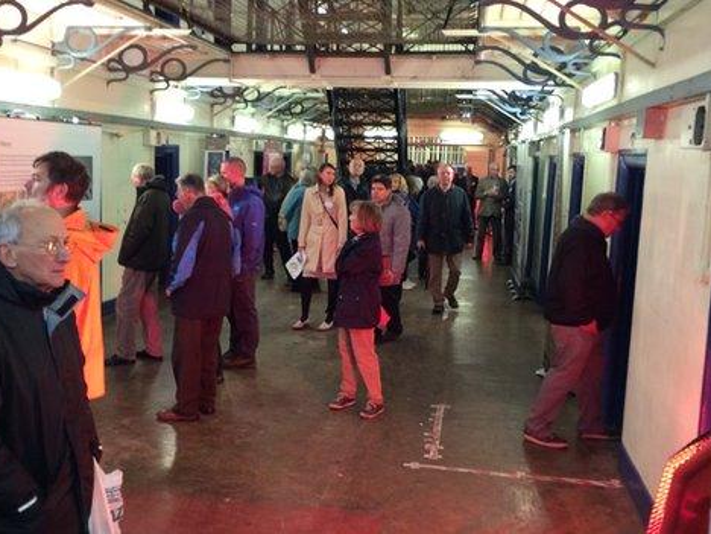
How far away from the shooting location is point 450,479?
189 inches

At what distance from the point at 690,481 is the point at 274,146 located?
15.2 metres

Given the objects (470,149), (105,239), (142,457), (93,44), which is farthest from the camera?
(470,149)

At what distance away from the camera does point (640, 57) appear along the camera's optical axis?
4.89 m

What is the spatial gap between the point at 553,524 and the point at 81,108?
20.6ft

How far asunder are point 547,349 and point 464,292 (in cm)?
445

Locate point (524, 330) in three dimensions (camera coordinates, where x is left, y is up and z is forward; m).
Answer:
(-1.86, -0.70, 8.92)

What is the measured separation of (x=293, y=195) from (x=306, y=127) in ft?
44.7

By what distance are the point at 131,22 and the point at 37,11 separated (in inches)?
35.5

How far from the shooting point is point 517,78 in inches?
309

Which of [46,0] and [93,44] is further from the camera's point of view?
[93,44]

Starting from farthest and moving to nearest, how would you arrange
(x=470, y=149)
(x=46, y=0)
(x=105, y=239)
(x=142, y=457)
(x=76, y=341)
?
(x=470, y=149), (x=46, y=0), (x=142, y=457), (x=105, y=239), (x=76, y=341)

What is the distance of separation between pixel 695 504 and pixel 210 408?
397 centimetres

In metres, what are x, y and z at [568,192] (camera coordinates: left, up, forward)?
(-2.20, 0.77, 8.37)

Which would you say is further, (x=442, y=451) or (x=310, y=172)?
(x=310, y=172)

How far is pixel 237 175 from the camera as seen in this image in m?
6.98

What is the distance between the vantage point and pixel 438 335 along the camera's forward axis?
8541 millimetres

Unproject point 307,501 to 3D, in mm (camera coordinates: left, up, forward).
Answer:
(266, -1295, 4410)

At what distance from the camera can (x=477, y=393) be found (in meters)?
6.55

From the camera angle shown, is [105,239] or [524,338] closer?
[105,239]

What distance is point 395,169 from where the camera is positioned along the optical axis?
1528 centimetres

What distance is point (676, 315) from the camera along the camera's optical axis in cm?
406

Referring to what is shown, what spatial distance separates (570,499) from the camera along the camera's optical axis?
4.61m
